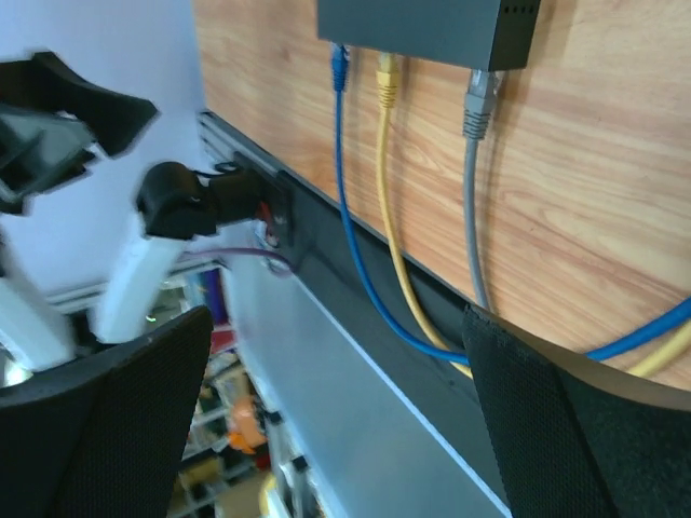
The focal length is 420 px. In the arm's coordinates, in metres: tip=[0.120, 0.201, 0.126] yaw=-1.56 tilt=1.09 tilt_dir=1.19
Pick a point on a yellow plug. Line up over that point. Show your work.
Yellow plug: at (387, 75)
Going straight down, the gripper lands at: (556, 237)
Error right in the image ≈ -0.118 m
Error up in the image ≈ 0.062 m
Image right, in the arm's axes = (cos(yaw), sin(yaw)) = (cos(-1.56), sin(-1.56)) = (0.011, -1.000)
Image up, in the arm's axes = (-sin(yaw), cos(yaw)) = (1.000, 0.011)
Move = error right × image right + error up × image up = -0.118 × (0.011, -1.000) + 0.062 × (1.000, 0.011) = (0.061, 0.119) m
New position = tip + move = (0.120, 0.201) + (0.061, 0.119) = (0.181, 0.320) m
Length of the move = √(0.061² + 0.119²) = 0.134 m
Lined up before the move (within 0.02 m)? 0.134 ≥ 0.02, so no
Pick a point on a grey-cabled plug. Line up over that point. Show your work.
Grey-cabled plug: at (483, 85)
Going straight down, the gripper lands at: (556, 237)
Error right in the image ≈ -0.043 m
Error up in the image ≈ 0.064 m
Image right, in the arm's axes = (cos(yaw), sin(yaw)) = (cos(-1.56), sin(-1.56)) = (0.011, -1.000)
Image up, in the arm's axes = (-sin(yaw), cos(yaw)) = (1.000, 0.011)
Move = error right × image right + error up × image up = -0.043 × (0.011, -1.000) + 0.064 × (1.000, 0.011) = (0.064, 0.044) m
New position = tip + move = (0.120, 0.201) + (0.064, 0.044) = (0.184, 0.245) m
Length of the move = √(0.064² + 0.044²) = 0.078 m
Lined up before the move (within 0.02 m)? 0.078 ≥ 0.02, so no
